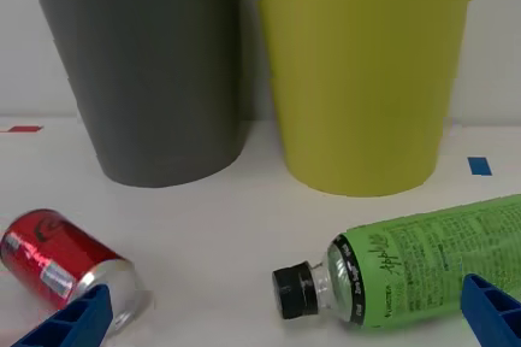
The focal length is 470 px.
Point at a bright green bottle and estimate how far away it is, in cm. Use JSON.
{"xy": [451, 256], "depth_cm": 27.4}
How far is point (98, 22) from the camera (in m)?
0.389
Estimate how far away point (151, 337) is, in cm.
30.2
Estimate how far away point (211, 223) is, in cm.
41.3
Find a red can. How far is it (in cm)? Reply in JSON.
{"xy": [58, 254], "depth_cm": 30.4}
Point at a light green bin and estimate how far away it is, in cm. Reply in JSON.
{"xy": [362, 53], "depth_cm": 36.4}
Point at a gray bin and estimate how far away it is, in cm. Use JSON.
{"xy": [151, 53], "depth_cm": 40.7}
